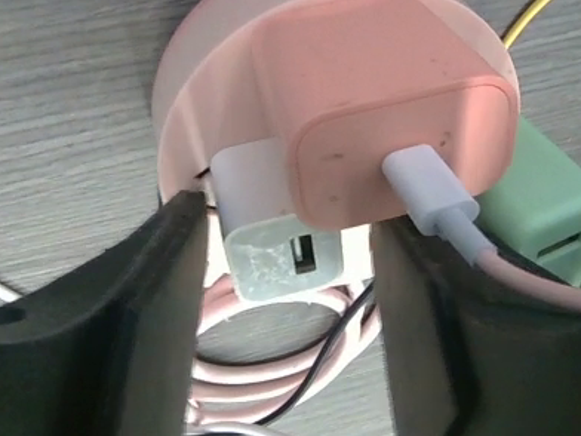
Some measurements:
Which direction, as seen by the camera, would carry the round pink socket at column 255, row 42 toward the pink plug at column 396, row 116 rather than away from it: left or right? Return JSON.

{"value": "right"}

To help someone find the pink plug at column 396, row 116, should I tell them to look right of the round pink socket at column 255, row 42 in the image? Return JSON.

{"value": "yes"}

